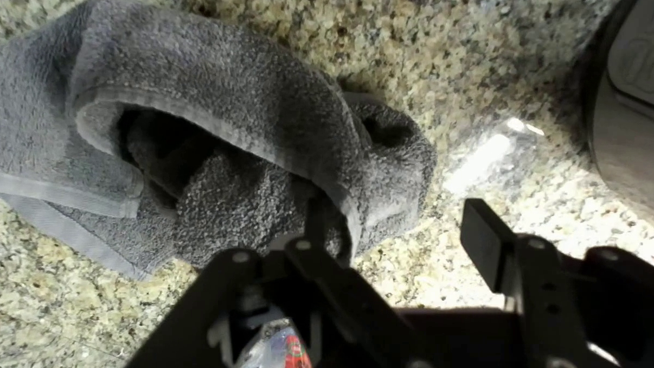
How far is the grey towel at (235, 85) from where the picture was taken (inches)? 7.2 inches
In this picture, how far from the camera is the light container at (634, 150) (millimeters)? 224 millimeters
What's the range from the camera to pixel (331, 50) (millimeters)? 278 millimeters
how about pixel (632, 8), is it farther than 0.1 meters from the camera Yes
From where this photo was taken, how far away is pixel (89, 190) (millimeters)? 307 millimeters
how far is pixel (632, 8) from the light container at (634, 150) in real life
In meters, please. 0.078 meters
